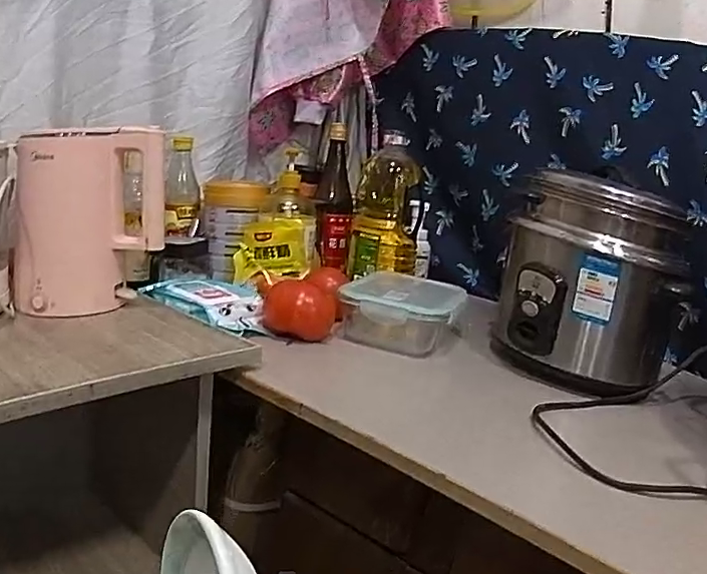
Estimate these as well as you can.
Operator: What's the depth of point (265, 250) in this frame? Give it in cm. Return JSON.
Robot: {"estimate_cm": 88.3}
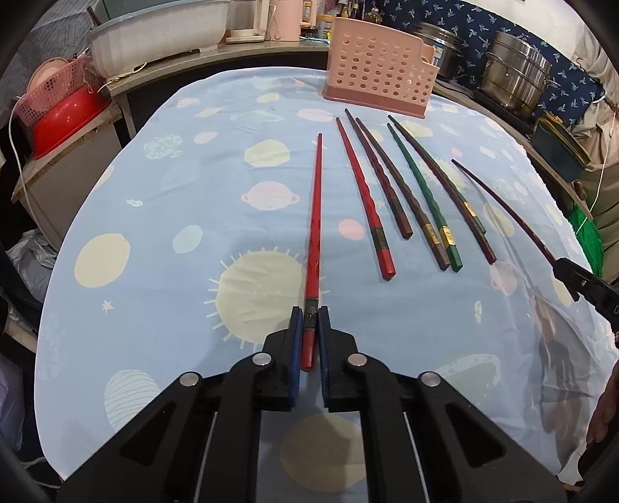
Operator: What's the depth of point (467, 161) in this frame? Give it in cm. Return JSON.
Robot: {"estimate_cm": 26.8}
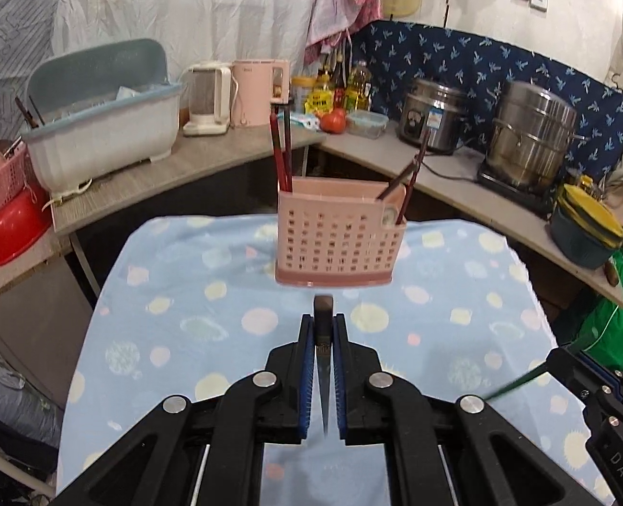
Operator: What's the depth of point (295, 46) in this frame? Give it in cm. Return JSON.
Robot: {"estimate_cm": 104.2}
